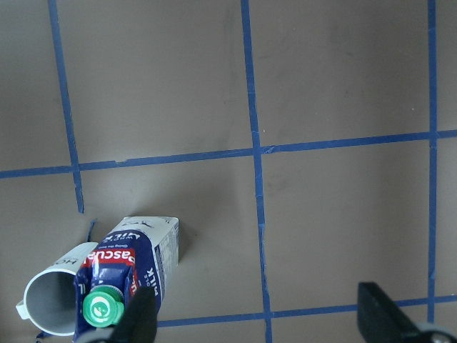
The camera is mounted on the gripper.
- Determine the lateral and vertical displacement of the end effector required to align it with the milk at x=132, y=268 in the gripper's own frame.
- Move the gripper 10 cm to the left and 4 cm down.
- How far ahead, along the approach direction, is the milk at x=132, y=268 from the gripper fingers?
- Roughly 13 cm.
